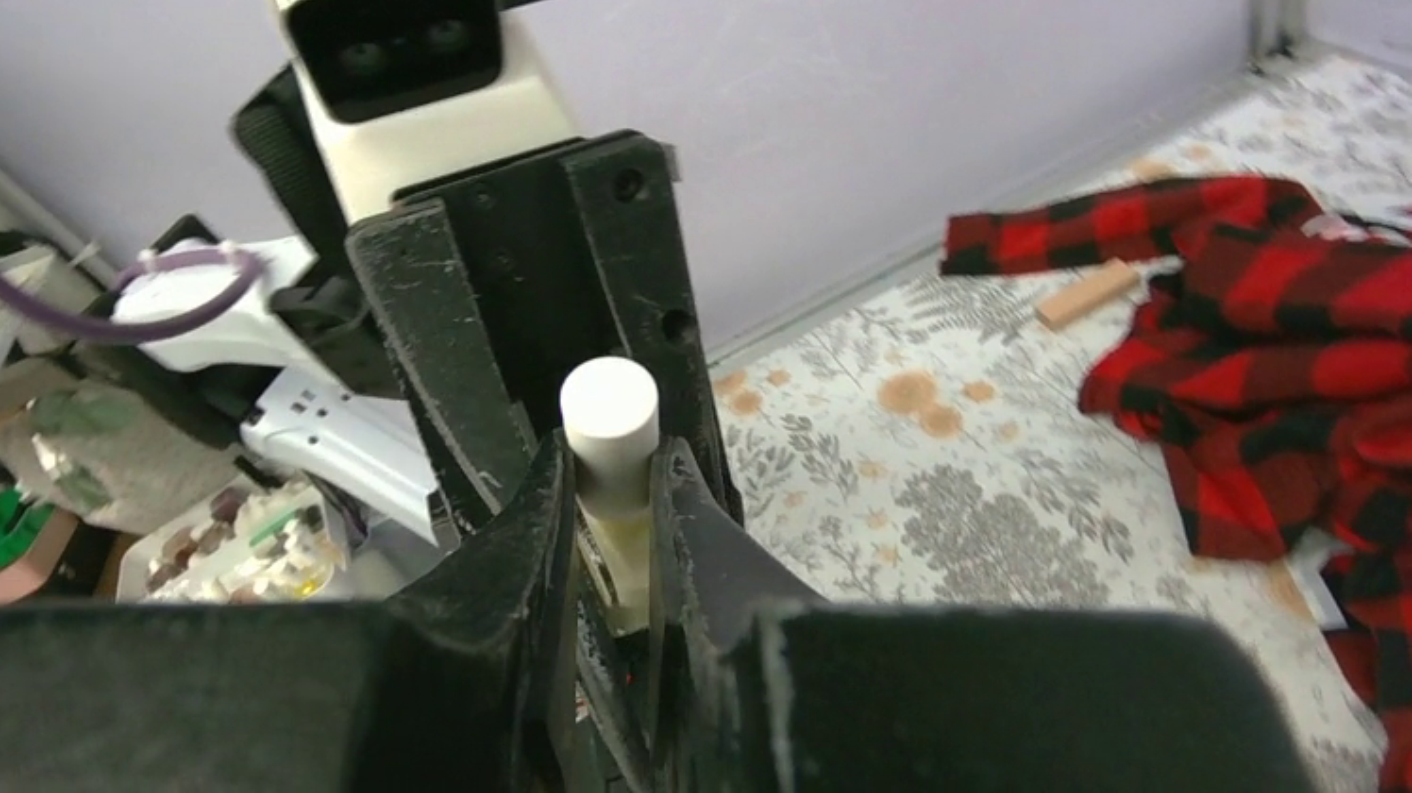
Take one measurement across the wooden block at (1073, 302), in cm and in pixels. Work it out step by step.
Actual span ≈ 8.3 cm
Opposite edges: (1040, 322), (1133, 268)
Span in pixels = √((1133 − 1040)² + (322 − 268)²) = 108 px
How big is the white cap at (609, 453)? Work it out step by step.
Actual span ≈ 2.8 cm
Opposite edges: (609, 357), (609, 518)
Span in pixels = 518 − 357 = 161 px
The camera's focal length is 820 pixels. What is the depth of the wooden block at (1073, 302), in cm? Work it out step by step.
Depth = focal length × actual span ÷ span in pixels = 820 × 8.3 ÷ 108 = 63.0 cm
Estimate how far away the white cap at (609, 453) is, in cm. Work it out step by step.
Depth = focal length × actual span ÷ span in pixels = 820 × 2.8 ÷ 161 = 14.3 cm
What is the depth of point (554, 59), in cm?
66.5
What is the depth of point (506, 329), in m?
0.193
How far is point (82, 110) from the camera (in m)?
0.612
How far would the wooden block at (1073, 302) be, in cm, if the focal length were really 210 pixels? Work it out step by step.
Depth = focal length × actual span ÷ span in pixels = 210 × 8.3 ÷ 108 = 16.1 cm
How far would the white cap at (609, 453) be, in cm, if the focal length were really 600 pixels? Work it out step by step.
Depth = focal length × actual span ÷ span in pixels = 600 × 2.8 ÷ 161 = 10.4 cm
